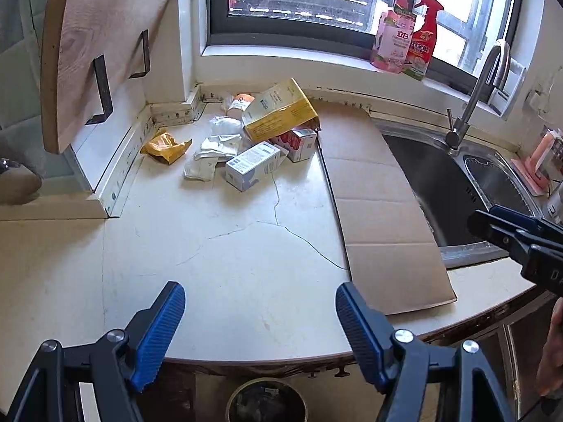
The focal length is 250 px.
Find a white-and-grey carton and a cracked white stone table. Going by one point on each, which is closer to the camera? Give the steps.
White-and-grey carton: at (252, 165), depth ≈ 36.1 cm
Cracked white stone table: at (227, 253), depth ≈ 31.0 cm
Compare the depths: 31.0 < 36.1
Closer: cracked white stone table
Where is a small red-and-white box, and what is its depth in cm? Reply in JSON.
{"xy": [297, 143], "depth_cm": 40.2}
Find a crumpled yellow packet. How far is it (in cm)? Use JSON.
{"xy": [165, 145], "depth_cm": 41.5}
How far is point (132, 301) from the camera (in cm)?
25.7
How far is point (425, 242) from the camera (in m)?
0.337
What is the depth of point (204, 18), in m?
0.470
